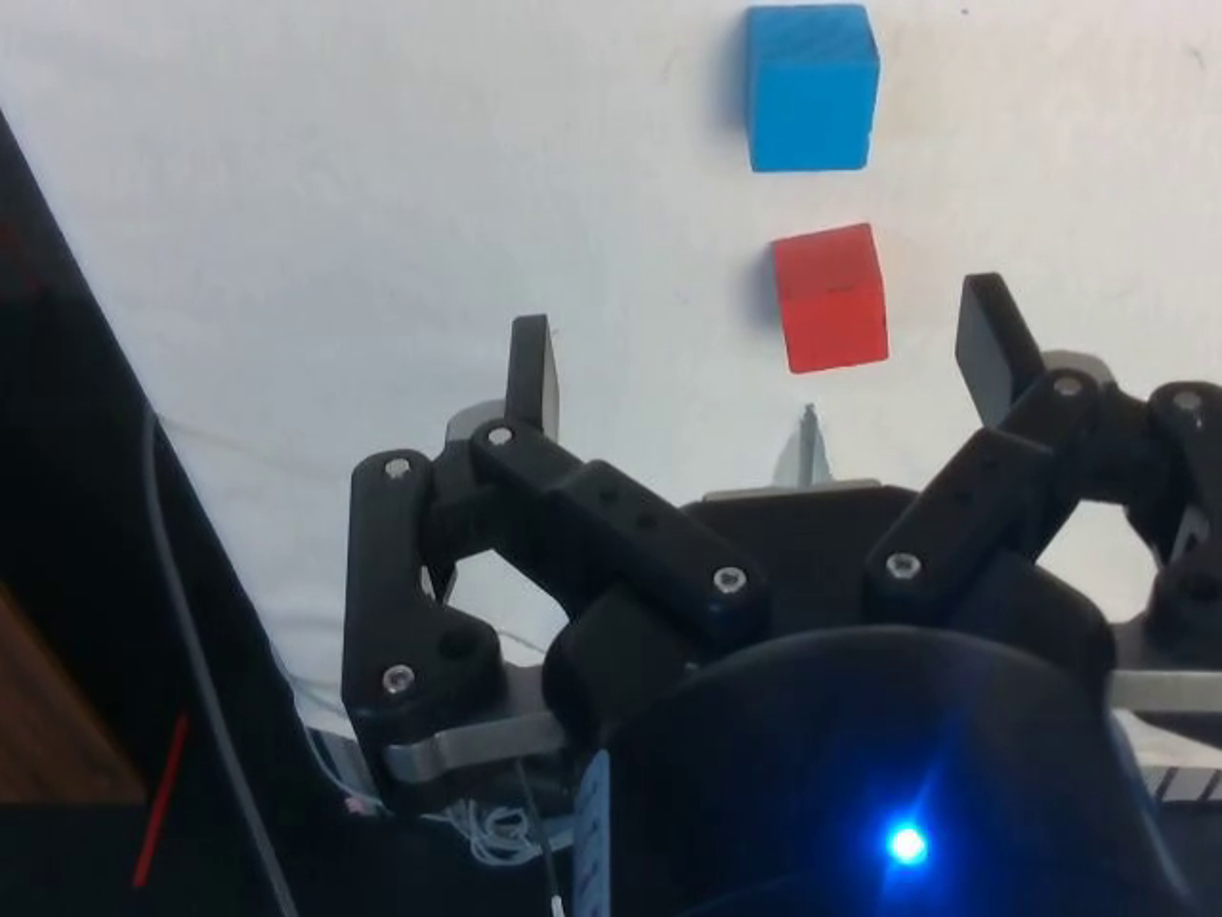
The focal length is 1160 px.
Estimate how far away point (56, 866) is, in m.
1.113
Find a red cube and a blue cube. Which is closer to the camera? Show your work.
Red cube: pixel (831, 298), depth ≈ 54.8 cm
Blue cube: pixel (812, 86), depth ≈ 46.9 cm
Depths: 46.9 < 54.8
Answer: blue cube
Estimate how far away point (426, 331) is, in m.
0.631
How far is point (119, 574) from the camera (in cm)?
129.8
